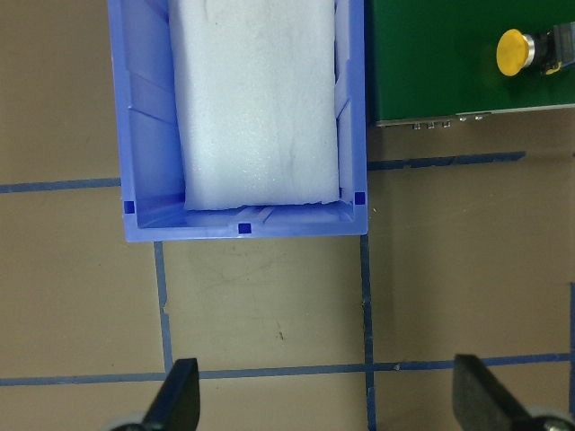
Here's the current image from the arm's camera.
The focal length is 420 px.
Question: Is it a move to the right to line the TCP up with the yellow button? Reply YES or NO.
Answer: YES

Question: Camera-to-yellow button range (centimeters)? Tell me briefly.
Answer: Estimated at 36.9 centimeters.

Question: In the wrist cam, what up/down offset separates the end effector's pointing axis from the yellow button (centimeters)? Tell me briefly.
Answer: Move 18.6 centimeters up.

